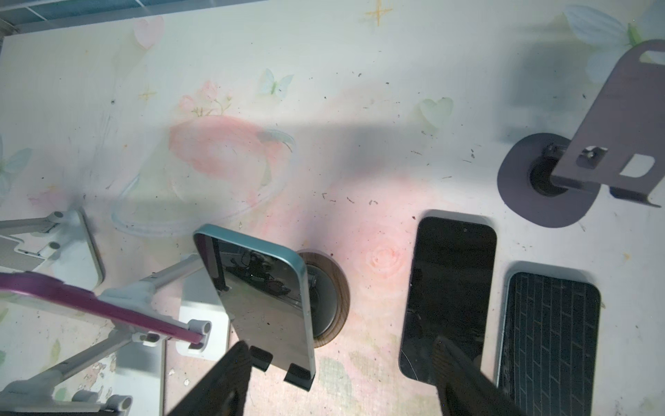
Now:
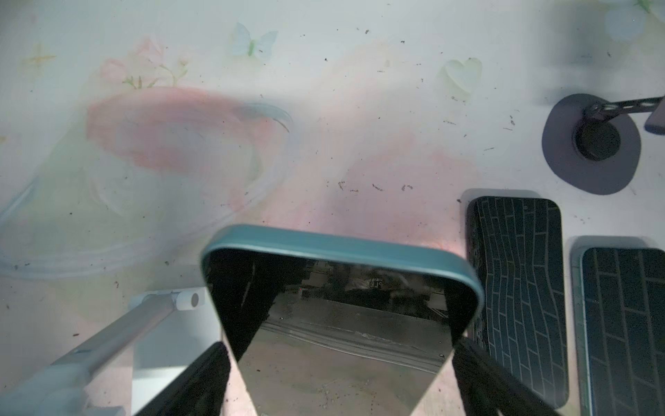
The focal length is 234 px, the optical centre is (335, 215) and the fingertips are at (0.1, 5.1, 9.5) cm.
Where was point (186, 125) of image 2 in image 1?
[226, 143]
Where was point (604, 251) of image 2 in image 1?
[531, 277]
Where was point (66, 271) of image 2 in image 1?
[151, 232]
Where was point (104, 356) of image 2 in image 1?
[163, 282]
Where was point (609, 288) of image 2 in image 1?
[526, 308]
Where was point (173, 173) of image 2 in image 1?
[215, 176]
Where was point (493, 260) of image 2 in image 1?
[429, 267]
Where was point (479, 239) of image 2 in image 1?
[420, 249]
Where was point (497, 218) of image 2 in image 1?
[438, 234]
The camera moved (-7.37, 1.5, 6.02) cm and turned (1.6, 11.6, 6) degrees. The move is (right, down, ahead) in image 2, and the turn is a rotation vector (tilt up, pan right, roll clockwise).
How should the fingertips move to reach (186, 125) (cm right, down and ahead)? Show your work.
In image 1: (226, 143)
Lens distortion: small
With the camera's turn undone = (226, 143) rotated by (-1.6, -11.6, -6) degrees = (155, 157)
Shift in y = 157 - 125 = 32 px
Pixels from centre = 157 - 215 = -58 px
Depth = (focal length * move down - pixels from centre * move ahead) / shift = (234 * 1.5 - (-58) * 6.02) / 32 = (351 - (-349.16)) / 32 = 700.16 / 32 = 21.9 cm
Right of the camera ≈ -14.0 cm
Down from the camera ≈ -7.9 cm
From the fingertips = (right, down, depth) - fingertips = (-14.0, -7.9, 21.9) - (0.1, 5.1, 9.5) = (-14.1, -13.0, 12.4) cm
Is that point where the fingertips would close? no
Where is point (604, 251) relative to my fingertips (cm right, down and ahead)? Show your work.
In image 1: (531, 277)
Lens distortion: small
With the camera's turn undone = (531, 277) rotated by (-1.6, -11.6, -6) degrees = (467, 259)
Shift in x = 467 - 604 = -137 px
Pixels from centre = 467 - 335 = 132 px
Depth = (focal length * move right - pixels from centre * move ahead) / shift = (234 * (-7.37) - 132 * 6.02) / (-137) = (-1724.58 - 794.64) / (-137) = -2519.22 / (-137) = 18.4 cm
Right of the camera ≈ 21.3 cm
Down from the camera ≈ 2.6 cm
From the fingertips = (right, down, depth) - fingertips = (21.3, 2.6, 18.4) - (0.1, 5.1, 9.5) = (21.2, -2.5, 8.9) cm
Is that point where the fingertips would close? no
